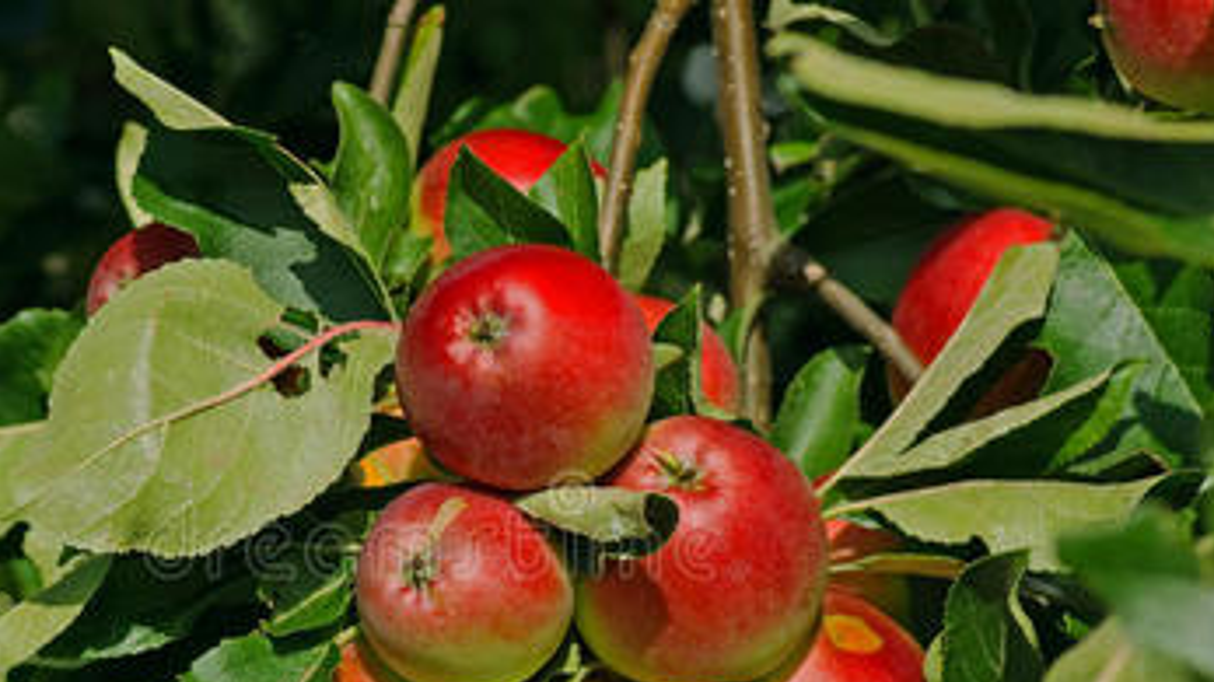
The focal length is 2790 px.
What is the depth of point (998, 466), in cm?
77.4
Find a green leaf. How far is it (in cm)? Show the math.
Position in the image: (187, 421)
Edges: (22, 484), (390, 344)
Span in the image = √((390 − 22)² + (484 − 344)²) = 394 px
Real span ≈ 10.5 cm
Distance = focal length × real span ÷ span in the image = 2790 × 10.5 ÷ 394 = 74.4 cm
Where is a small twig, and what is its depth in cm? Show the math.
Position in the image: (844, 306)
Edges: (781, 250), (918, 372)
Span in the image = √((918 − 781)² + (372 − 250)²) = 183 px
Real span ≈ 5.6 cm
Distance = focal length × real span ÷ span in the image = 2790 × 5.6 ÷ 183 = 85.4 cm
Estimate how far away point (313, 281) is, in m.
0.800
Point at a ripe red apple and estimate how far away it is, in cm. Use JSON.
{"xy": [711, 564], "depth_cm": 73.6}
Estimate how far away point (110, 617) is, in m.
0.780
